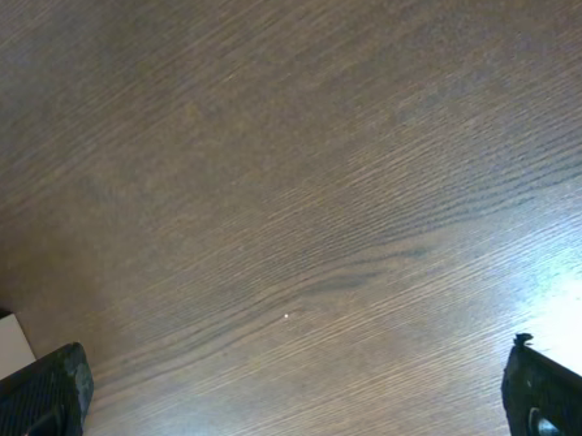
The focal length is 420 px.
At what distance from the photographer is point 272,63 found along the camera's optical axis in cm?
28.1

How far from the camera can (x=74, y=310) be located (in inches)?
13.54

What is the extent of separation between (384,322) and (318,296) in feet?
0.17

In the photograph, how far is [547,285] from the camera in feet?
0.92

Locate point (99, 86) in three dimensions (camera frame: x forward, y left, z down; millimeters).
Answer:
(303, 138, -95)

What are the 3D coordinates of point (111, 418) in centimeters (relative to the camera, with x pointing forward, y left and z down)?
(36.0, 15.2, 16.9)

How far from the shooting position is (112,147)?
1.021 feet

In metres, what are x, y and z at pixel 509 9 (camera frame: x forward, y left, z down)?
(0.252, -0.134, -0.128)

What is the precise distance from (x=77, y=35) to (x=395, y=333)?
12.28 inches

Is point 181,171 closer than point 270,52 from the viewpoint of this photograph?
No

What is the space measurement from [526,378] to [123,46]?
308mm

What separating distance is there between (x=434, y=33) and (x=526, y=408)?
0.784 feet

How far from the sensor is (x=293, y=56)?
27.8 cm

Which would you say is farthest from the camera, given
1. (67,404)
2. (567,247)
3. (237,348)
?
(237,348)

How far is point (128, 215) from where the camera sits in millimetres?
320

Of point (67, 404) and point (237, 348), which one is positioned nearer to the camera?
point (67, 404)

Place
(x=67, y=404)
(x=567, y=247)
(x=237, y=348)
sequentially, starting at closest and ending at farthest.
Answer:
(x=67, y=404)
(x=567, y=247)
(x=237, y=348)

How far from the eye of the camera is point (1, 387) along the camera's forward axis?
73mm

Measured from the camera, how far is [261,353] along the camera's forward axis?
325mm

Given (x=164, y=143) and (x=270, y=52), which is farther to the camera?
(x=164, y=143)

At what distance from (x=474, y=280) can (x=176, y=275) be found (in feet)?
0.71

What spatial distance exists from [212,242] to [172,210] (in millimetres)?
38

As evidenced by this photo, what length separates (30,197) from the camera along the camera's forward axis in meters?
0.33
